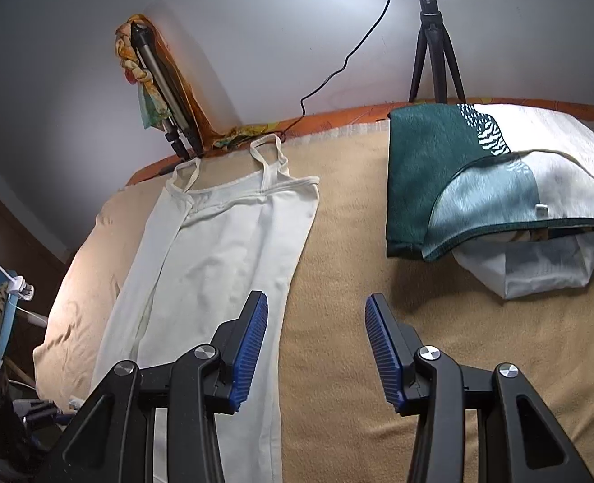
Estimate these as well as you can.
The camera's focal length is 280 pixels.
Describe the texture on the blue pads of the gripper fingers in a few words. Fine parallel ridges
Estimate depth: the surface at <248, 354>. Its depth is about 8.8 cm.
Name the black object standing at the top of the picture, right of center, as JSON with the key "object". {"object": "tripod"}
What's the distance from my viewpoint to the camisole located at <217, 256>? Looks like 32.1 cm.
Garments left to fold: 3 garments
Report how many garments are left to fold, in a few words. 3 garments
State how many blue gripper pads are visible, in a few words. Two blue pads
